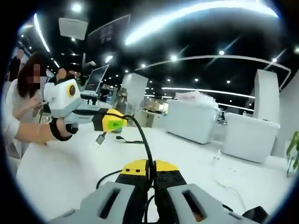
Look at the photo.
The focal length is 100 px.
- In this picture, how far from the camera is the point at (x=148, y=68)? [m] Reply in plain English.
- Close to 4.58 m.
- What's the distance from my viewpoint to the point at (x=222, y=76)? [m] Reply in plain English.
- About 3.18 m.
- How far is the point at (x=159, y=159) from where the picture was taken? [m] Reply in plain English.
- 0.32 m.
- What's the distance to the point at (x=147, y=46) from the camera position? [m] Reply in plain English.
- It's 2.85 m away.
- Tell which is farther away: the point at (x=125, y=58) or the point at (x=172, y=56). Reply in plain English.
- The point at (x=125, y=58) is more distant.
- How far from the camera would you say the point at (x=147, y=55) is? [m] Reply in plain English.
- 3.43 m from the camera.
- I want to know how far the point at (x=159, y=159) is from the point at (x=147, y=46). [m] Reply in plain English.
- Close to 3.51 m.
